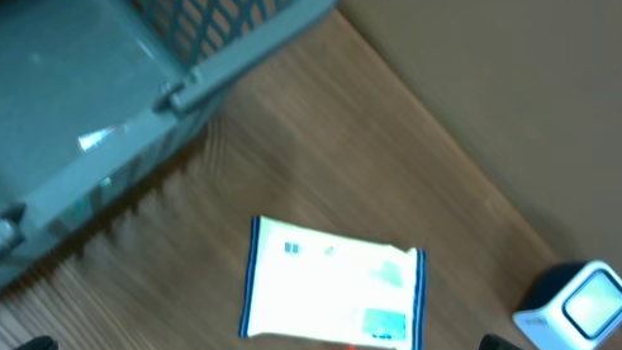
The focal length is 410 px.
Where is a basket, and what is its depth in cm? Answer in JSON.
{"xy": [44, 85], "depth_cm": 42.7}
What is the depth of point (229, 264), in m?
0.480
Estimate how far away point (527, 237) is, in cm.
62.5
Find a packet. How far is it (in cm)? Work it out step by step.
Pixel: (335, 287)
Edges: (329, 340), (343, 237)
Size in the image = √((343 − 329)² + (340 − 237)²) = 104 px
Physical size ≈ 12.2 cm
Depth = focal length × physical size / size in the image = 410 × 12.2 / 104 = 48.1 cm
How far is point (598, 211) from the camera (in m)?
0.558
